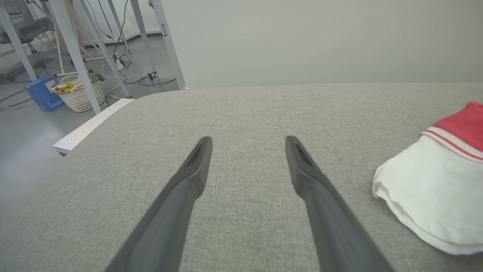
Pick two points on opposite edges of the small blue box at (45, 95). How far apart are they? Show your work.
Actual span ≈ 20.9 cm
Edge pixels: (37, 79), (53, 110)
Apparent span = √((53 - 37)² + (110 - 79)²) = 35 px
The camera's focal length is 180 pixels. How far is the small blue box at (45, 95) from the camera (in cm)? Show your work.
Distance = focal length · actual span / apparent span = 180 · 20.9 / 35 = 107.5 cm
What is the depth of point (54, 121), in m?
1.077
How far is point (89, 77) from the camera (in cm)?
113.1
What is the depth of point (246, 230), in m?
0.155
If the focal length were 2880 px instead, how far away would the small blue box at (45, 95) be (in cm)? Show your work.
Distance = focal length · actual span / apparent span = 2880 · 20.9 / 35 = 1719.8 cm
